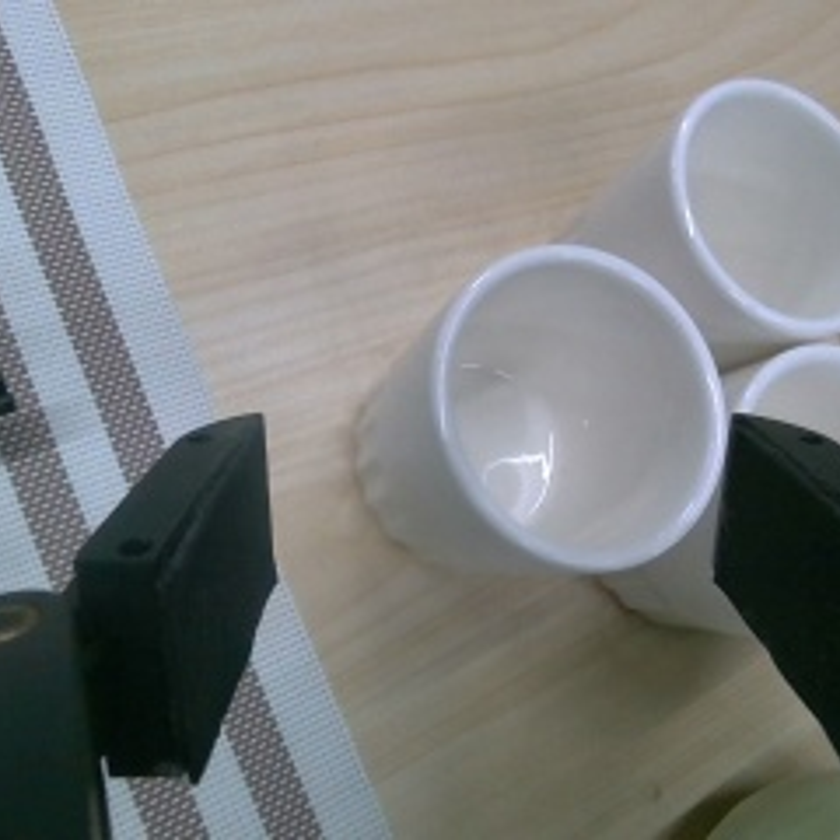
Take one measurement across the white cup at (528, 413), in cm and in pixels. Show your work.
True span ~ 6.0 cm
Edge pixels: (435, 320), (663, 547)
Span in the image = sqrt((663 - 435)**2 + (547 - 320)**2) = 322 px
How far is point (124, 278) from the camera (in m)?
0.189
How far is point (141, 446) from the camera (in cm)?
18.1
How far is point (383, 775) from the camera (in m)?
0.184
